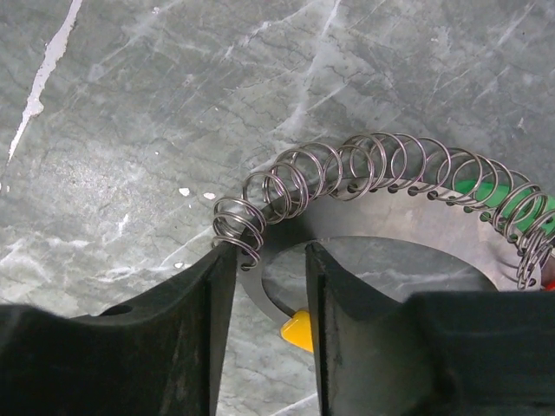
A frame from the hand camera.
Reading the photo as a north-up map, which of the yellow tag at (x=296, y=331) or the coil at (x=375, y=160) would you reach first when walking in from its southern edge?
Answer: the yellow tag
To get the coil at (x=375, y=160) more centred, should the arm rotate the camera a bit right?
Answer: yes
